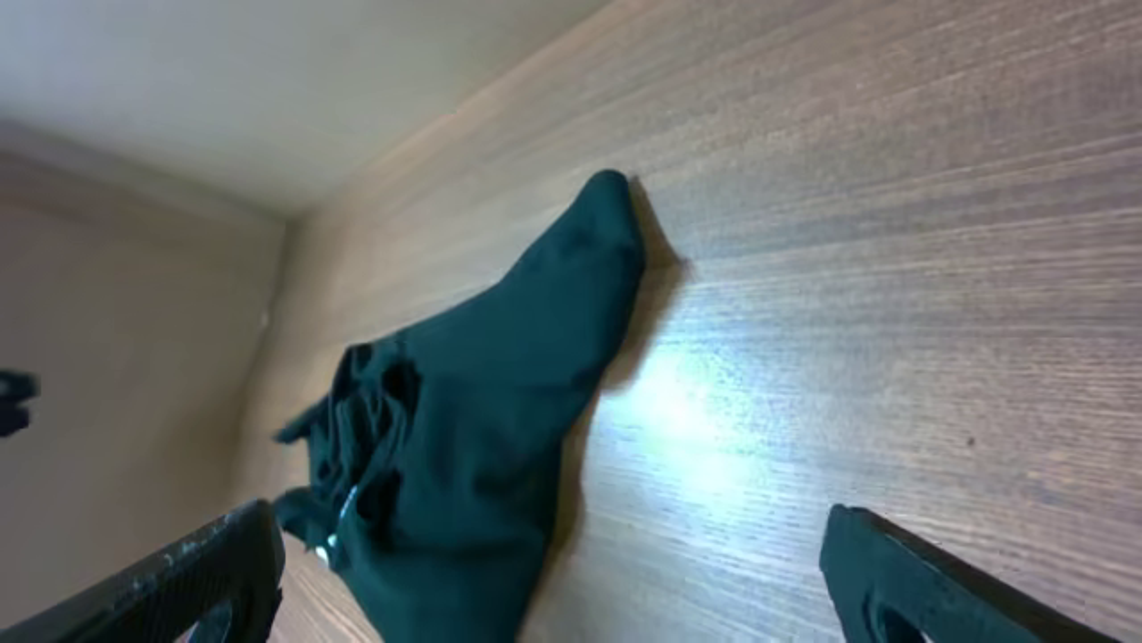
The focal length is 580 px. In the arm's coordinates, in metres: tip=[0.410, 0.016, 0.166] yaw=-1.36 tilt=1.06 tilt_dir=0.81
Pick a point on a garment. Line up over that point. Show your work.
Garment: pixel (463, 445)
Spot straight below the gripper: (911, 543)
Gap right in the image ≈ -0.269 m
Gap up in the image ≈ 0.065 m
Image right, in the arm's axes = (cos(yaw), sin(yaw)) = (cos(-1.36), sin(-1.36)) = (0.209, -0.978)
Image up, in the arm's axes = (-sin(yaw), cos(yaw)) = (0.978, 0.209)
Move = gap right × image right + gap up × image up = -0.269 × (0.209, -0.978) + 0.065 × (0.978, 0.209) = (0.007, 0.277) m
Goal = tip + move = (0.410, 0.016) + (0.007, 0.277) = (0.417, 0.293) m
Length of the move = √(0.007² + 0.277²) = 0.277 m
Lined up already (within 0.02 m)? 0.277 ≥ 0.02, so no
